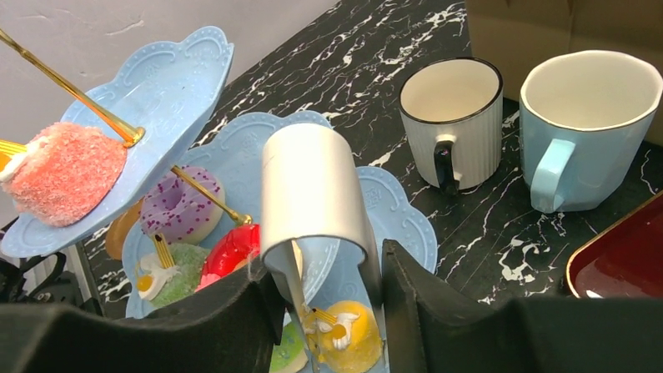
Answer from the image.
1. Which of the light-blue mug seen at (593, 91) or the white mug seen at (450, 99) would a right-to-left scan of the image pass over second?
The white mug.
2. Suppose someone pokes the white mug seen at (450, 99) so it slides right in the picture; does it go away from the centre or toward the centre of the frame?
Away from the centre.
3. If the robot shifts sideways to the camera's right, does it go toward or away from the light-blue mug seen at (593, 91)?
Toward.
